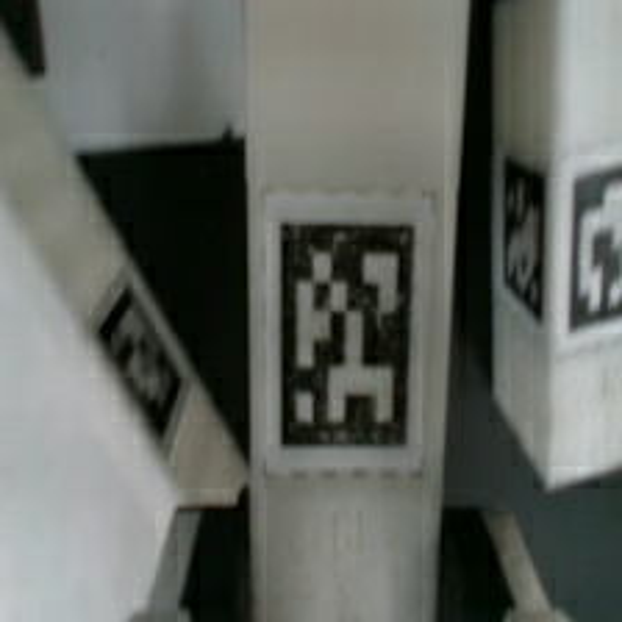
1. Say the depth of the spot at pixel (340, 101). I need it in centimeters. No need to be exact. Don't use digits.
seven centimetres
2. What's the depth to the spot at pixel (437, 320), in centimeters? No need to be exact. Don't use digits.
seven centimetres
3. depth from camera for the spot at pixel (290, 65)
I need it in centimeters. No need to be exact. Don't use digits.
seven centimetres
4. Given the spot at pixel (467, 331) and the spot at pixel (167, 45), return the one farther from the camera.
the spot at pixel (467, 331)
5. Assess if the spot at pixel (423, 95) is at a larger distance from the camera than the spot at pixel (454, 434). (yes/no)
no
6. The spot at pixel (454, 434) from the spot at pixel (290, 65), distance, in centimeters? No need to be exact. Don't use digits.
ten centimetres
